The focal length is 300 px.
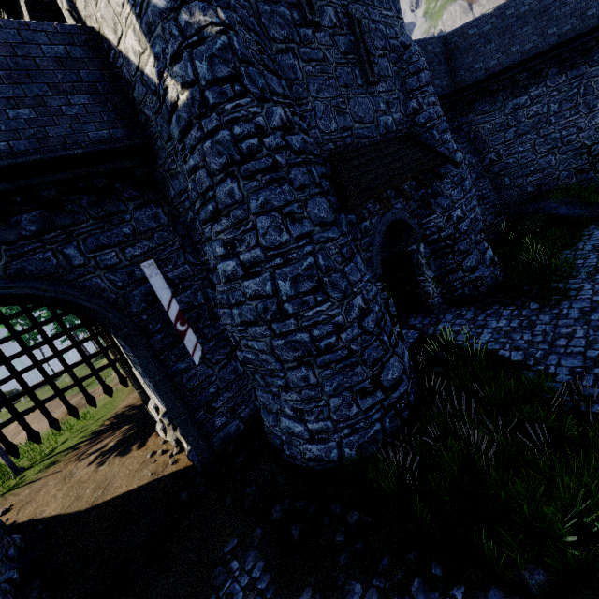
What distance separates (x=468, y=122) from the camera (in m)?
16.2

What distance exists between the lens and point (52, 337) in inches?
344

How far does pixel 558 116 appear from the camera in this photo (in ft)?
50.3

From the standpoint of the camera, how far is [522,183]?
16750 millimetres

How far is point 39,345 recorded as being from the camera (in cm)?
855

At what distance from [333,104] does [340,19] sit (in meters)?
2.58

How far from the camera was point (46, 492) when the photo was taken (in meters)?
11.1

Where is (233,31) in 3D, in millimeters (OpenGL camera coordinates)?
(-1200, 4875, -5445)

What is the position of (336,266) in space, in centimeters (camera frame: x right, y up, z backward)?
(78, 70, -628)

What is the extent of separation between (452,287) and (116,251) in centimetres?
1150

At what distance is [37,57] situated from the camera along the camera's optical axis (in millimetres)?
6113

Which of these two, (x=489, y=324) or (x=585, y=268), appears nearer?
(x=489, y=324)

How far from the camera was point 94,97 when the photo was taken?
674 centimetres

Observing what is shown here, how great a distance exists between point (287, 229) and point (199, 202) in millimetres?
2212

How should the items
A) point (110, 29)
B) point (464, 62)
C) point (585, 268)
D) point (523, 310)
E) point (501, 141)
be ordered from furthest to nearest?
point (501, 141) > point (464, 62) > point (585, 268) > point (523, 310) > point (110, 29)

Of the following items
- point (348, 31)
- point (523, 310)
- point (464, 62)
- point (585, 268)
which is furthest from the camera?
point (464, 62)

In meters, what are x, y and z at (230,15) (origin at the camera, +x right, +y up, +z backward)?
(-1.26, 5.18, -5.46)

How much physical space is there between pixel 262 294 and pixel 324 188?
280 cm

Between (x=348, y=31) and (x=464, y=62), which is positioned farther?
(x=464, y=62)

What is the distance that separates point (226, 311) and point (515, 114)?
18.4 m

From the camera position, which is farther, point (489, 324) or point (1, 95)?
point (489, 324)

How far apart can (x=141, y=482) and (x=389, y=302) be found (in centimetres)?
972

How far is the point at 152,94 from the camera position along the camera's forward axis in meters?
6.53
